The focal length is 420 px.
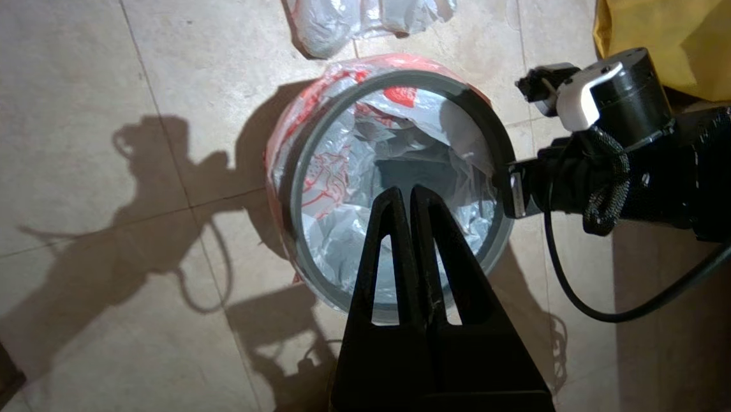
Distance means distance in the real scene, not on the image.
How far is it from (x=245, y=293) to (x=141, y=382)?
226 mm

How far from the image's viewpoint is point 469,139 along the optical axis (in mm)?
423

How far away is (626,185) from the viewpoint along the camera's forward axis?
0.28 m

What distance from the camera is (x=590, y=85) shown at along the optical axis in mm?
253

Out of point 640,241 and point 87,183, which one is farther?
point 640,241

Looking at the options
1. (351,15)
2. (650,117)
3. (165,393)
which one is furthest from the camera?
(165,393)

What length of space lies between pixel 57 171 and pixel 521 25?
75.7 centimetres

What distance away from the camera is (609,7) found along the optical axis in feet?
2.32

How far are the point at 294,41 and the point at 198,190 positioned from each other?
0.27 m

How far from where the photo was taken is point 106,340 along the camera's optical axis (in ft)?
2.14

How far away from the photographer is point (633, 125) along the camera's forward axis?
0.26m

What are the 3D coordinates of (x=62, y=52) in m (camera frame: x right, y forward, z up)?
(-0.413, 0.569, 0.209)

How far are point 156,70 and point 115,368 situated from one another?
47.3 centimetres

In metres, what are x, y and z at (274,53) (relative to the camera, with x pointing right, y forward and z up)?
(-0.138, 0.635, 0.230)

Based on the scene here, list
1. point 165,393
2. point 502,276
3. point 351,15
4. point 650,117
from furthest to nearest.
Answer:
point 502,276, point 165,393, point 351,15, point 650,117

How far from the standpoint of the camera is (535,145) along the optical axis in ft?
2.50

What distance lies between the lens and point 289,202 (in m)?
0.37

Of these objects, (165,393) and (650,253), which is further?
(650,253)

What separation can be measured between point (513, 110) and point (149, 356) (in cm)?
74.6

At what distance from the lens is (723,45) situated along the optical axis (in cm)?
60.3

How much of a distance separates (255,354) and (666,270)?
929 mm

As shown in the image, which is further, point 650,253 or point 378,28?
point 650,253

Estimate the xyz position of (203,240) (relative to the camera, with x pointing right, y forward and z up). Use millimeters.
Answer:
(-259, 658, -54)
